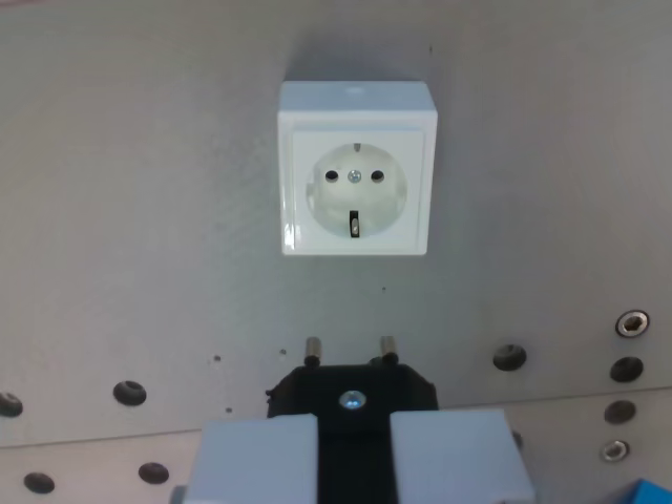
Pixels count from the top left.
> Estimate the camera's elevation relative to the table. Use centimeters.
It's 28.5 cm up.
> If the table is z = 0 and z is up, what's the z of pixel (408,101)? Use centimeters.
Its height is 3.1 cm.
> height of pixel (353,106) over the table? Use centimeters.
Its height is 3.9 cm.
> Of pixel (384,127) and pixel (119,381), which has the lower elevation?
It's pixel (119,381).
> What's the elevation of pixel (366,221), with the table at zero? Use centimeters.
Its height is 4.3 cm.
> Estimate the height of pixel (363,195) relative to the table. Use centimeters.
It's 3.4 cm up.
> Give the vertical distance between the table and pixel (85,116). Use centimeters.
Its height is 0.0 cm.
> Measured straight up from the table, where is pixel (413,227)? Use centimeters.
Its height is 5.0 cm.
